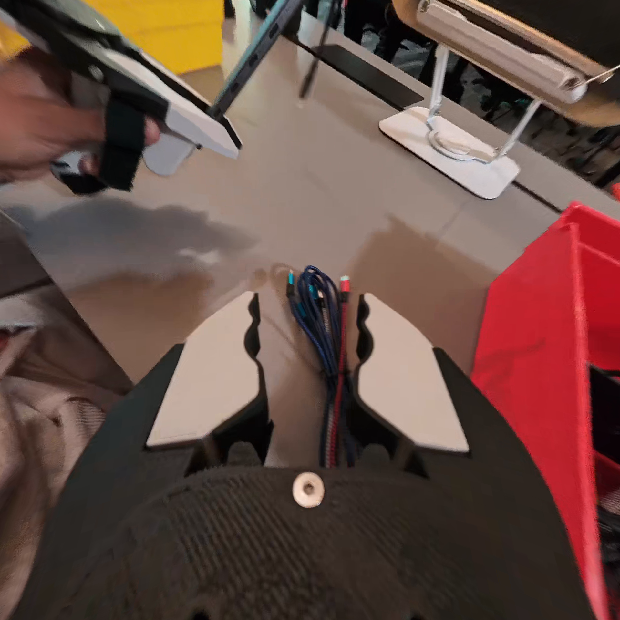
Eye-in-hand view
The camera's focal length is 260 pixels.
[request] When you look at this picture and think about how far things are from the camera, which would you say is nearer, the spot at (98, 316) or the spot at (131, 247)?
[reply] The spot at (98, 316).
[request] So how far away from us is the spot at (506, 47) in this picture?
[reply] About 279 mm.
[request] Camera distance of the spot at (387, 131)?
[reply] About 428 mm.
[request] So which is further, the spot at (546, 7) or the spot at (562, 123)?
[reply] The spot at (562, 123).
